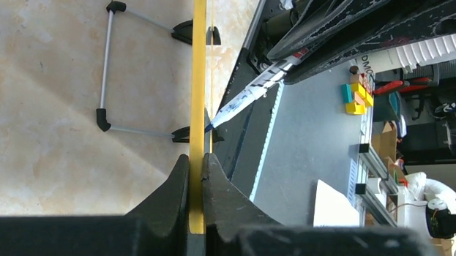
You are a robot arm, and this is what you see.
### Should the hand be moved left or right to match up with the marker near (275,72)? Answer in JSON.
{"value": "right"}

